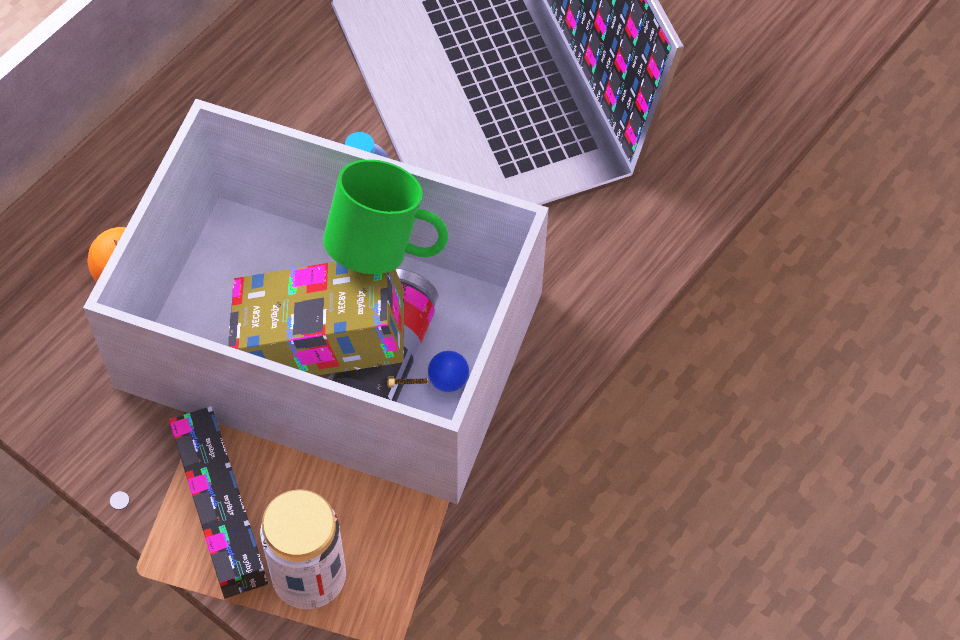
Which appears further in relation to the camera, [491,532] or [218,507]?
[491,532]

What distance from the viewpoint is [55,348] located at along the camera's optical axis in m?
1.877

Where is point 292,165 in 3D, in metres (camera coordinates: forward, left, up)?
(1.852, 0.194, 0.160)

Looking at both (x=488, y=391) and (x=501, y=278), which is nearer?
(x=488, y=391)

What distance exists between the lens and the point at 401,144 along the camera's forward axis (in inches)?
78.38

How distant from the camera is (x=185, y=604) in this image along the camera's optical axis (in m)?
2.450

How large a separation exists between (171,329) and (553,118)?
543 millimetres

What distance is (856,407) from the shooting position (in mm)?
2605

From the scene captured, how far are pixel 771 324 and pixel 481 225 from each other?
0.959m

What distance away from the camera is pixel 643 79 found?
1.886 m

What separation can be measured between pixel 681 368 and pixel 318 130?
2.731ft

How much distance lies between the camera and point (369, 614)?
5.704 ft

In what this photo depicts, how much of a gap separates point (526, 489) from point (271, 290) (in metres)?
0.842

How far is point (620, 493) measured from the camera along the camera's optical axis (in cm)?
253.6

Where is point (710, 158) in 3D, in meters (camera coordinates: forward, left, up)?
(2.000, -0.258, 0.180)

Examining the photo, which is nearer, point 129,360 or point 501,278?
point 129,360

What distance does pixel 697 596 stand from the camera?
246.3 cm
